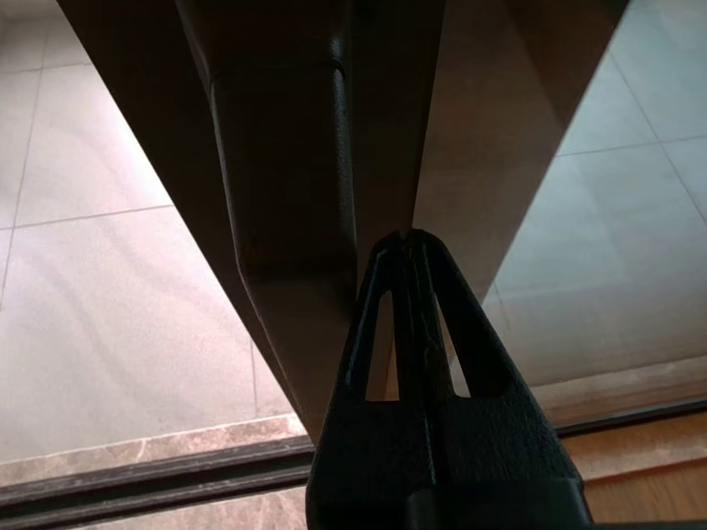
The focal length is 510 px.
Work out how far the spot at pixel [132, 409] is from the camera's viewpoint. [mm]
I'd estimate 1167 mm.
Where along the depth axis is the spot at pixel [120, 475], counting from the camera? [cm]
105.9 cm or so.
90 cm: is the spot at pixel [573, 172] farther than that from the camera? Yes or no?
yes
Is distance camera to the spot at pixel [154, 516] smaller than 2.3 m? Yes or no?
yes
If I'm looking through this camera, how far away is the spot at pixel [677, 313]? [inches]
I'd estimate 50.1 in.
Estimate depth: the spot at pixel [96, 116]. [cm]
About 156.5 cm.
